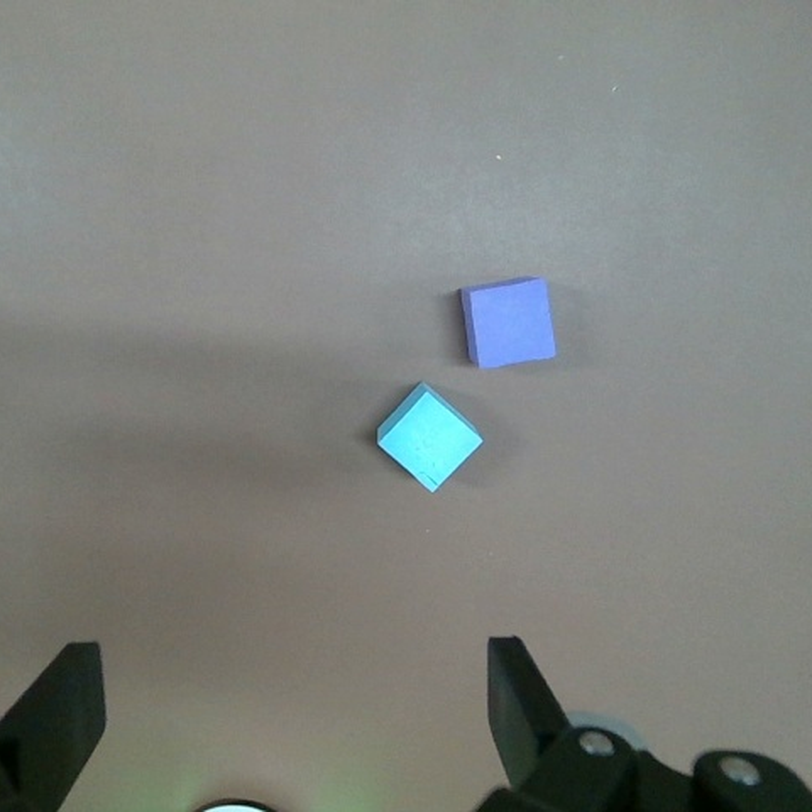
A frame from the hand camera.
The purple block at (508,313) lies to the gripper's right.
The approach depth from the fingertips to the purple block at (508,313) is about 34.7 cm.
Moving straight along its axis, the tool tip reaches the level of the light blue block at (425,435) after 36.1 cm.
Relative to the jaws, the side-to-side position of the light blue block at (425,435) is 8.2 cm right.
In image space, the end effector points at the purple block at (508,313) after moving up.
